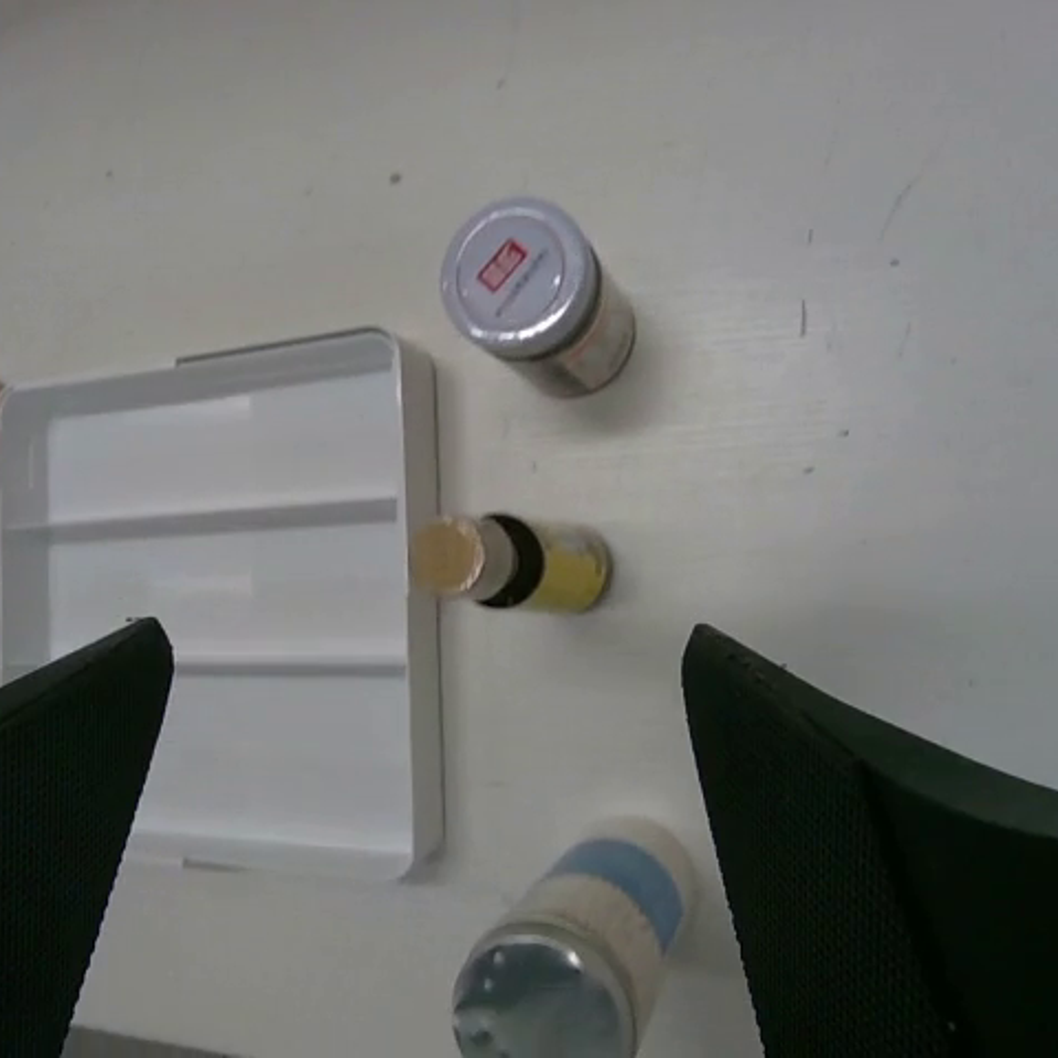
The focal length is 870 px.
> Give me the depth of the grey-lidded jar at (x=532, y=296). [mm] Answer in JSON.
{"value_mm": 335}
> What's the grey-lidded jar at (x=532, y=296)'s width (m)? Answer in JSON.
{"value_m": 0.054}
